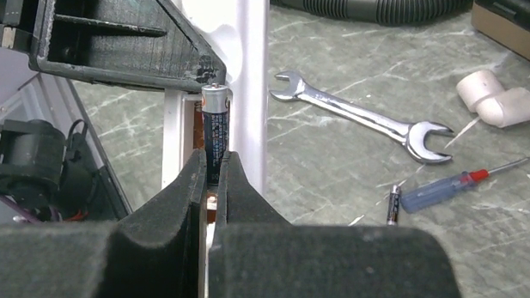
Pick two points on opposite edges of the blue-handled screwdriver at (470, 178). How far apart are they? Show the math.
Physical size ≈ 13.2 cm
Edges: (401, 206), (528, 156)
Size in pixels = √((528 - 401)² + (206 - 156)²) = 136 px
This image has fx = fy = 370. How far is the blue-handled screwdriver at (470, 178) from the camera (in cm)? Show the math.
Distance = focal length × physical size / size in pixels = 370 × 13.2 / 136 = 35.9 cm
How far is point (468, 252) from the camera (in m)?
0.340
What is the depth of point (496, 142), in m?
0.376
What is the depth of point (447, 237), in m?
0.351
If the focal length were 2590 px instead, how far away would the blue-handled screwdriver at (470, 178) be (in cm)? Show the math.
Distance = focal length × physical size / size in pixels = 2590 × 13.2 / 136 = 251.4 cm
